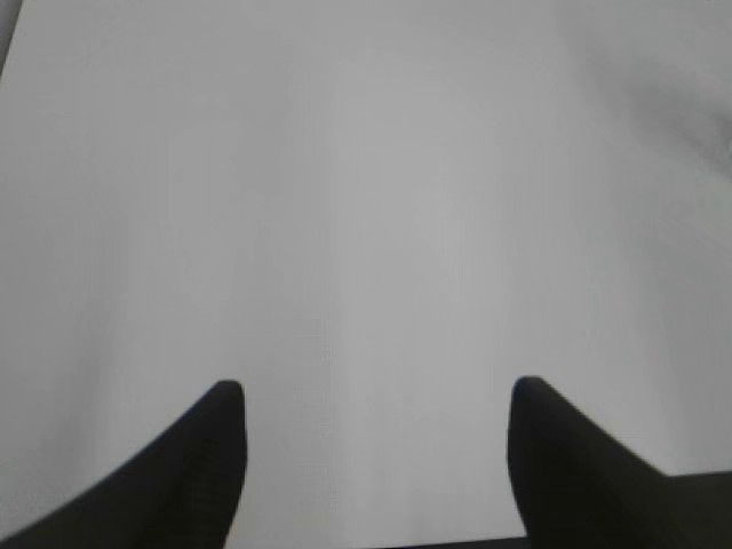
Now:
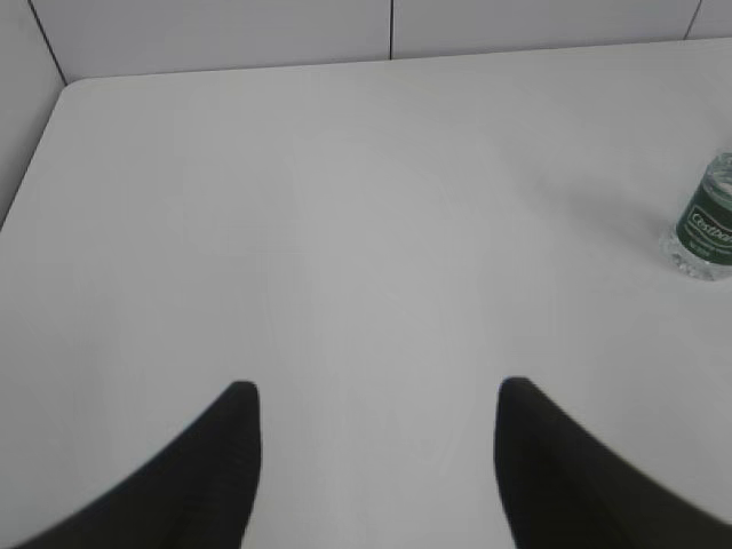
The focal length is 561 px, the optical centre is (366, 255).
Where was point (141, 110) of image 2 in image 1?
out of view
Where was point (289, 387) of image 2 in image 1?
[307, 295]
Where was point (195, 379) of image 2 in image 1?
[208, 280]
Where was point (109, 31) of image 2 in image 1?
out of view
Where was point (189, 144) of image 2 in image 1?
out of view
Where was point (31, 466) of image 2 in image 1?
[44, 363]
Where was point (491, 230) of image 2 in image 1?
[537, 123]
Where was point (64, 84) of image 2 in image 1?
out of view
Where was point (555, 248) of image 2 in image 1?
[608, 149]
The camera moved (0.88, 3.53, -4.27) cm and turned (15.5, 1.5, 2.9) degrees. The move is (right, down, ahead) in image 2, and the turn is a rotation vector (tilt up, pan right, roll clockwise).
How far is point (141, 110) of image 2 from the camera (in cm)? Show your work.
In image 1: out of view, so can't triangulate
Estimated depth ≈ 62.8 cm
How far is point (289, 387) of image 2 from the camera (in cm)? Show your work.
In image 1: (307, 295)
Lens distortion: small
Without the rotation = (307, 295) rotated by (-15.5, -1.5, -2.9) degrees = (294, 458)
Disparity in y = 458 - 387 = 71 px
Pixels from centre = 458 - 255 = 203 px
Depth = (focal length · move down - pixels from centre · move ahead) / disparity = (561 · 3.53 - 203 · (-4.27)) / 71 = (1980.33 - (-866.81)) / 71 = 2847.14 / 71 = 40.1 cm
